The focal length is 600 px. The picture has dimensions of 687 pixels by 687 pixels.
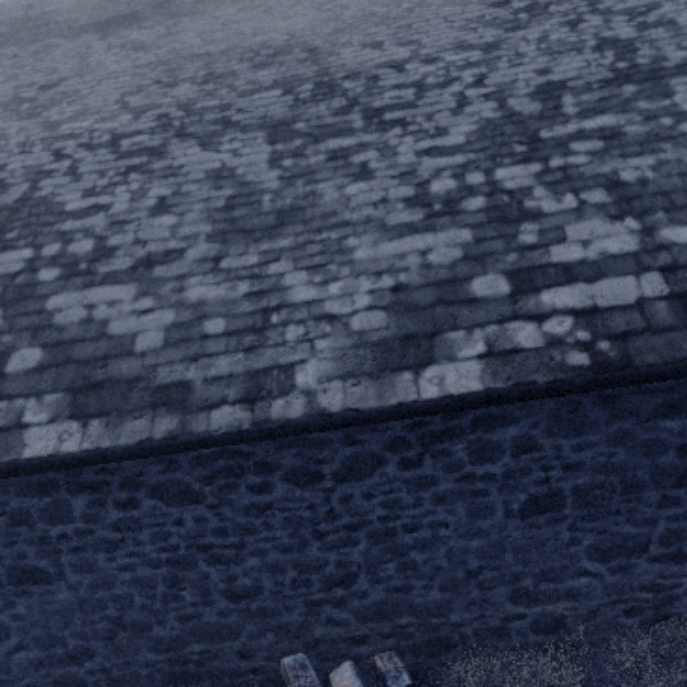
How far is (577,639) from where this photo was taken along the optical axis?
5.18 m

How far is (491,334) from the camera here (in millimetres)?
5107

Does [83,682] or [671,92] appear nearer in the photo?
[83,682]

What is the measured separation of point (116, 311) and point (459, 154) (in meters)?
3.99

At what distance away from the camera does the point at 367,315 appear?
18.0ft

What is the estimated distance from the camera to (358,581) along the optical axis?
18.1 feet

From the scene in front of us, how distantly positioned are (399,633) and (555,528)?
1743mm

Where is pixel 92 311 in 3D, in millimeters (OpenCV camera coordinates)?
(-2482, -326, 6190)

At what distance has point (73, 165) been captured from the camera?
7855mm

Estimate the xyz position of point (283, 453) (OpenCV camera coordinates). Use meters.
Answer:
(-0.50, 0.96, 5.30)

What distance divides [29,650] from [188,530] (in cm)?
203

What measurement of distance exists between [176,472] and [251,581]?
48.1 inches

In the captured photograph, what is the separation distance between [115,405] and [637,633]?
511 centimetres

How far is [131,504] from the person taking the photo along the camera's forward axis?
18.2 ft

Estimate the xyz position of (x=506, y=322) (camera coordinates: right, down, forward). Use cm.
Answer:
(144, -18, 514)

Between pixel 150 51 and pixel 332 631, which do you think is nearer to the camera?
pixel 332 631

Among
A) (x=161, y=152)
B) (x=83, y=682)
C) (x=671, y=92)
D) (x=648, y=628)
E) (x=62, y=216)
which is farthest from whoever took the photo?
(x=161, y=152)

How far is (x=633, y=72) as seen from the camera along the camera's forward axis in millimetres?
6812

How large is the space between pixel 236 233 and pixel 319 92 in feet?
8.78

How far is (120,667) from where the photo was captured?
233 inches

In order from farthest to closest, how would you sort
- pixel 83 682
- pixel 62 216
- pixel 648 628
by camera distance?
pixel 62 216
pixel 83 682
pixel 648 628

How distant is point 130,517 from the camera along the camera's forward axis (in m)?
5.58
